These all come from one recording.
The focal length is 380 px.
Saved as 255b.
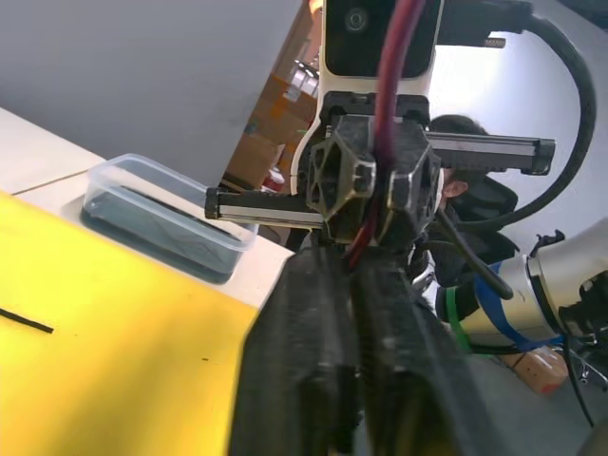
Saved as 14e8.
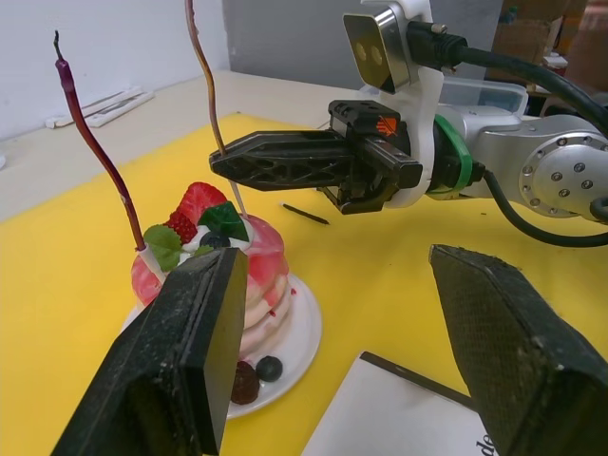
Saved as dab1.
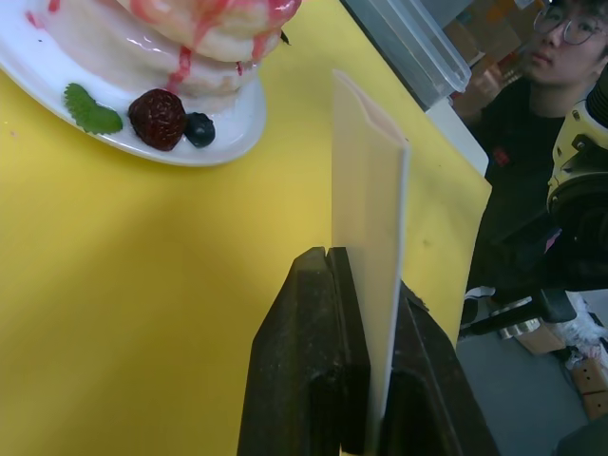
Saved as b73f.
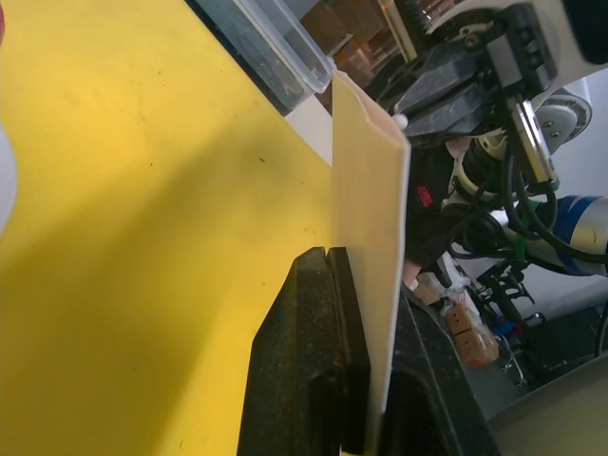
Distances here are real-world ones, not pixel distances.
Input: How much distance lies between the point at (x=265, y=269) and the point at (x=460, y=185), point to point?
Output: 0.192 m.
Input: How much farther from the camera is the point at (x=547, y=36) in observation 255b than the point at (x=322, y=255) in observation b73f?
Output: 0.048 m.
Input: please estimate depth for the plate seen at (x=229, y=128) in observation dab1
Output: 0.146 m.
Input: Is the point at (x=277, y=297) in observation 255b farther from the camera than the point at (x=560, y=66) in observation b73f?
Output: No.
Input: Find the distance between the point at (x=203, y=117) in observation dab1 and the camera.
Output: 0.130 m.
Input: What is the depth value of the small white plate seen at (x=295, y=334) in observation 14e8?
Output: 0.217 m.
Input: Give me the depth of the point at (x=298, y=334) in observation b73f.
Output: 0.062 m.
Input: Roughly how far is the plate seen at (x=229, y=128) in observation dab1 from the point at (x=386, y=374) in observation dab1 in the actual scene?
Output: 0.115 m.
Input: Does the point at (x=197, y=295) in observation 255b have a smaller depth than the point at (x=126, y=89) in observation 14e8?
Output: Yes.
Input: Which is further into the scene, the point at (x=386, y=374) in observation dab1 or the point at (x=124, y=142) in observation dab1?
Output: The point at (x=124, y=142) in observation dab1.
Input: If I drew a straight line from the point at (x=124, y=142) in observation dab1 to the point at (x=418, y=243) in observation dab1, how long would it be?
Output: 0.189 m.
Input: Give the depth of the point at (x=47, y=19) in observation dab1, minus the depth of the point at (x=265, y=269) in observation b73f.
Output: -0.126 m.
